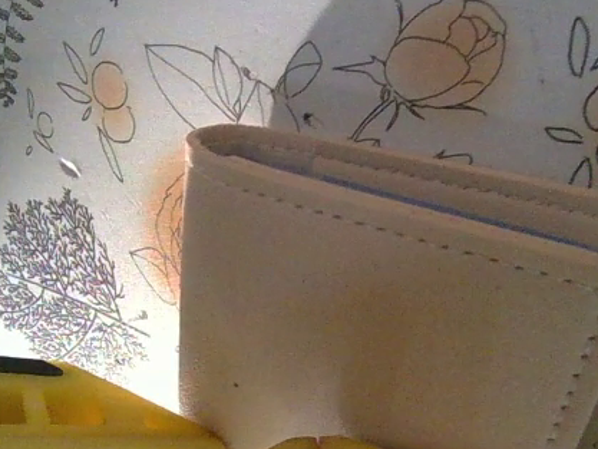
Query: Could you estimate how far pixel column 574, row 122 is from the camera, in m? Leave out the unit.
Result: 0.080
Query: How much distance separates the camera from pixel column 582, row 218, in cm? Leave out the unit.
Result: 7.6
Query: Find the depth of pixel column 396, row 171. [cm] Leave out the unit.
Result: 8.7
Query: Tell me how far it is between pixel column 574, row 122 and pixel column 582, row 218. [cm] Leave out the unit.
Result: 1.4
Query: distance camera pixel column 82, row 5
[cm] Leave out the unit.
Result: 12.1
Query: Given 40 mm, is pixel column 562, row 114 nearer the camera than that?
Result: No
